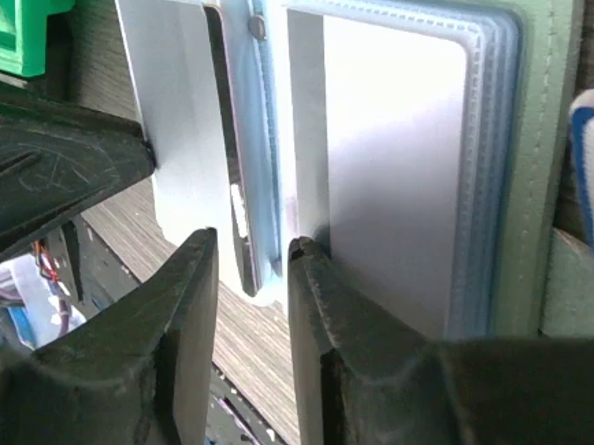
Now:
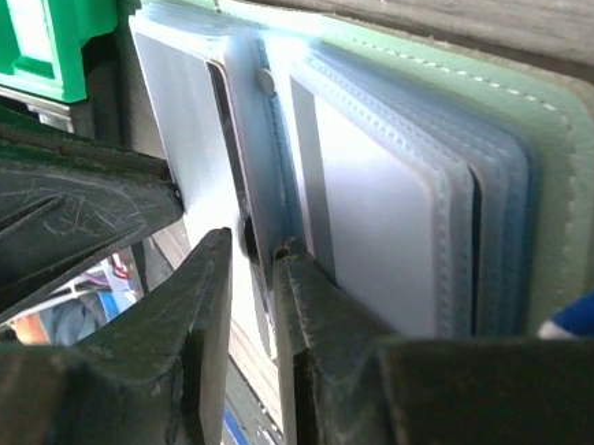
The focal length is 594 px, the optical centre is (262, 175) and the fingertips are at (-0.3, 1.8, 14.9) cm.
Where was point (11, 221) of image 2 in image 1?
out of view
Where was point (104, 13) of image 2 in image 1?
out of view
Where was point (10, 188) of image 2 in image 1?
out of view
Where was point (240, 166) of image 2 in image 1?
[231, 116]
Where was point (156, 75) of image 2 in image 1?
[140, 34]
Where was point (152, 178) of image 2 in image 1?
[127, 136]
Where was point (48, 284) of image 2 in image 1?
[18, 242]
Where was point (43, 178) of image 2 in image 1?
[22, 133]
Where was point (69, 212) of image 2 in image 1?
[45, 168]
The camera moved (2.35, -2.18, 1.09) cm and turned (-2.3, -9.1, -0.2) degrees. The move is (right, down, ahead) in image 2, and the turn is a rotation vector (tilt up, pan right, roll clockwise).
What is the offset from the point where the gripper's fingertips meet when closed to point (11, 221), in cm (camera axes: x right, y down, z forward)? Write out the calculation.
In image 1: out of view, so can't triangulate
Depth by eye ≈ 17.7 cm
Right of the camera = (x − centre x) × depth ÷ focal length = (11 − 262) × 17.7 ÷ 594 = -7.5 cm
Down from the camera = (y − centre y) × depth ÷ focal length = (221 − 175) × 17.7 ÷ 594 = 1.4 cm
From the fingertips = (right, down, depth) − fingertips = (-7.5, 1.4, 17.7) − (-0.3, 1.8, 14.9) = (-7.2, -0.4, 2.8) cm
Between the fingers? no
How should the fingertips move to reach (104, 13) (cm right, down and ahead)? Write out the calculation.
In image 1: out of view, so can't triangulate
Depth by eye ≈ 24.6 cm
Right of the camera = (x − centre x) × depth ÷ focal length = (104 − 262) × 24.6 ÷ 594 = -6.5 cm
Down from the camera = (y − centre y) × depth ÷ focal length = (13 − 175) × 24.6 ÷ 594 = -6.7 cm
From the fingertips = (right, down, depth) − fingertips = (-6.5, -6.7, 24.6) − (-0.3, 1.8, 14.9) = (-6.2, -8.5, 9.7) cm
Between the fingers? no
